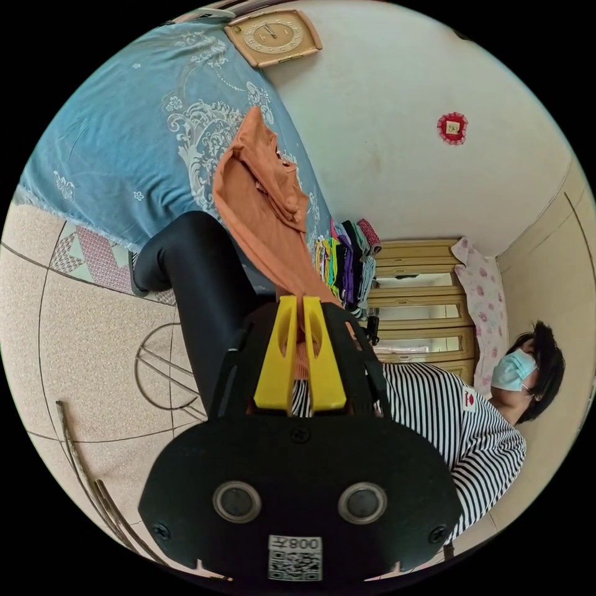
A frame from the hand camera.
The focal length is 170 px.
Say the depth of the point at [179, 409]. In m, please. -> That's 0.756m.
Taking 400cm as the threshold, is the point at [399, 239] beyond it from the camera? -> no
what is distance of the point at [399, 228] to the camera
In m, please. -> Roughly 1.941m from the viewpoint.
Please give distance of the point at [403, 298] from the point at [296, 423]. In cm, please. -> Straight line: 238.1cm.
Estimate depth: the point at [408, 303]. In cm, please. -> Looks like 198.5cm.
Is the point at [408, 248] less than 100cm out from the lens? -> no
